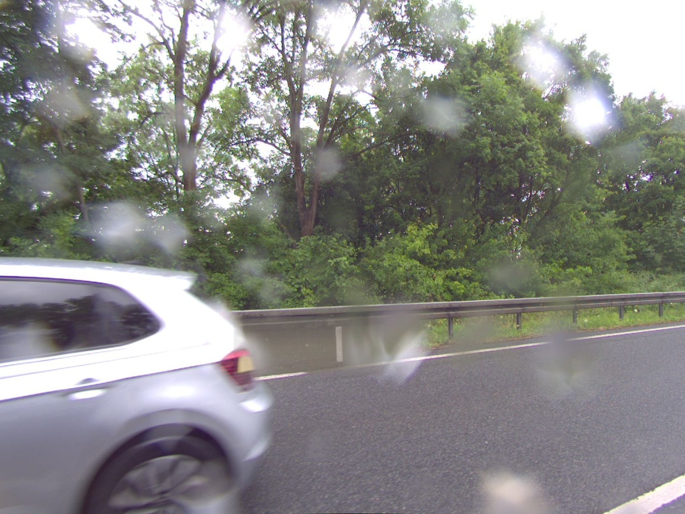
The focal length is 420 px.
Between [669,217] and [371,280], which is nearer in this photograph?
[371,280]

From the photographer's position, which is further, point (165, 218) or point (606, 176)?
point (606, 176)

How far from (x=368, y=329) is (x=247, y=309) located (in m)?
6.04

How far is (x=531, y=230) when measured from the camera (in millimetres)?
15285

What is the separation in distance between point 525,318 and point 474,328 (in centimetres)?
334

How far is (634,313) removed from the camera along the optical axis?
11.2m

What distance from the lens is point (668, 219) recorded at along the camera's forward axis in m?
18.0

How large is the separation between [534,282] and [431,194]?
13.9 ft

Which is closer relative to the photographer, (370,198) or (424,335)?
(424,335)

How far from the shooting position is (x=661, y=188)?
1861 cm

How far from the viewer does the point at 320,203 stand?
1371 cm

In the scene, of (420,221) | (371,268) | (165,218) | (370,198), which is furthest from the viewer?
(370,198)

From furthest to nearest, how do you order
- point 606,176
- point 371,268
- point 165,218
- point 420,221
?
point 606,176 > point 420,221 > point 371,268 > point 165,218

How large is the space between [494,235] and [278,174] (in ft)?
22.8

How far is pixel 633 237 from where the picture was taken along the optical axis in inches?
749

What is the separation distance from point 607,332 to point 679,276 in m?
12.5

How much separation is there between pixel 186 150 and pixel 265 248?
304cm

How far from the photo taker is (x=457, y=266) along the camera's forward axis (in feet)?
39.5

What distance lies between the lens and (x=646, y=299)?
37.9 feet

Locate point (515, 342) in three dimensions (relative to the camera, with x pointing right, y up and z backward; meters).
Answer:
(3.16, -1.50, -7.57)

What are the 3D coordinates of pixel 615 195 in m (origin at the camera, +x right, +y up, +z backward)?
(13.89, 2.99, -20.92)

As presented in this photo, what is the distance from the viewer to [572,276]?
1279 centimetres

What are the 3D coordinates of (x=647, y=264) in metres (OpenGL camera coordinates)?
(15.05, -0.34, -20.23)
